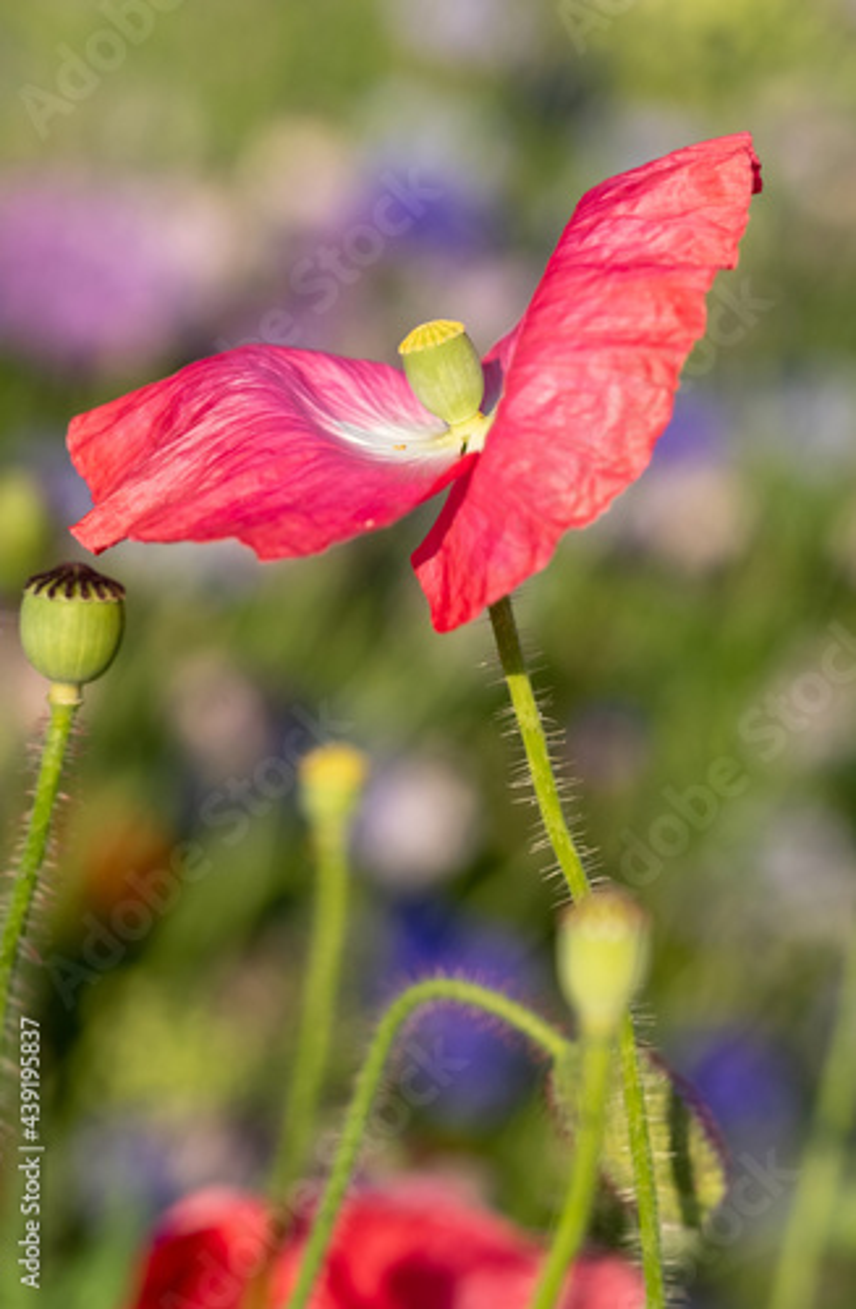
The green seed capsule seen at column 71, row 624 is approximately 1.1cm in width.
